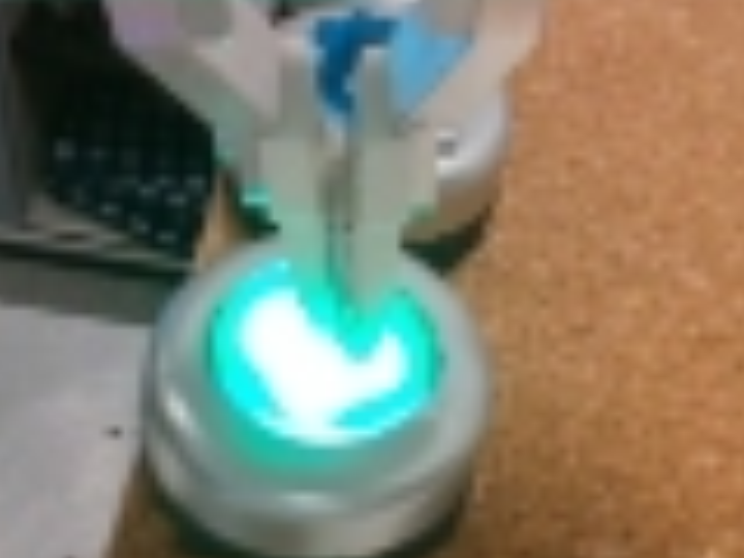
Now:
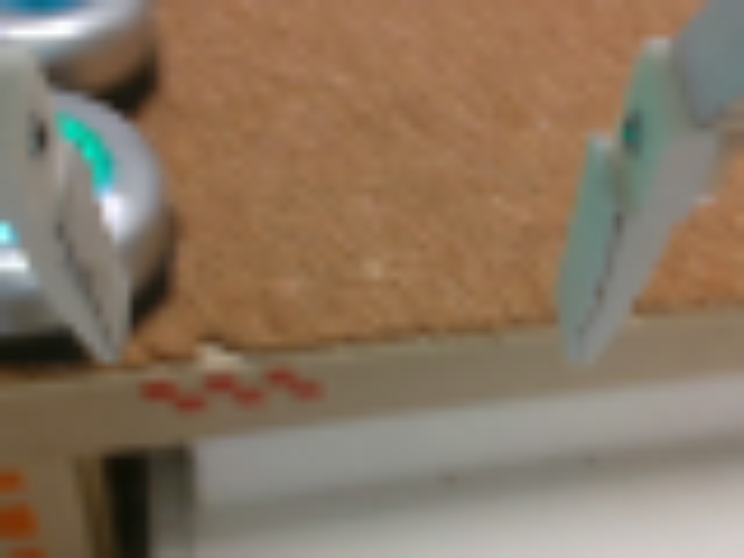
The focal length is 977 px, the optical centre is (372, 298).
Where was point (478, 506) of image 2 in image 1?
out of view
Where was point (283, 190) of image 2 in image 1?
[608, 414]
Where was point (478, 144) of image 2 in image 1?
out of view
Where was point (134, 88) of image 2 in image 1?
[460, 245]
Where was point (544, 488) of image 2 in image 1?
out of view
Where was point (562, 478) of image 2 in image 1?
out of view
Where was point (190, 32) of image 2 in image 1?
[524, 176]
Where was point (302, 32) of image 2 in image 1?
[653, 204]
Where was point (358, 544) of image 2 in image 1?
out of view
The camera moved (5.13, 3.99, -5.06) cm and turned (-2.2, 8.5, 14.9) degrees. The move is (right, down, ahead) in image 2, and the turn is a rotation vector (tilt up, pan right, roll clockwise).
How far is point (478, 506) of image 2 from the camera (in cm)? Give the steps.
In image 1: out of view, so can't triangulate
Estimated depth ≈ 36.0 cm
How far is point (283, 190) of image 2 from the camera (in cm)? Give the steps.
In image 1: (608, 414)
Lens distortion: small
With the camera's turn undone = (608, 414) rotated by (2.2, -8.5, -14.9) degrees = (476, 330)
Parallax in x = 476 - 283 = 193 px
Pixels from centre = 476 - 372 = 104 px
Depth = (focal length · move right - pixels from centre · move ahead) / parallax = (977 · 5.13 - 104 · (-5.06)) / 193 = (5012.01 - (-526.24)) / 193 = 5538.25 / 193 = 28.7 cm
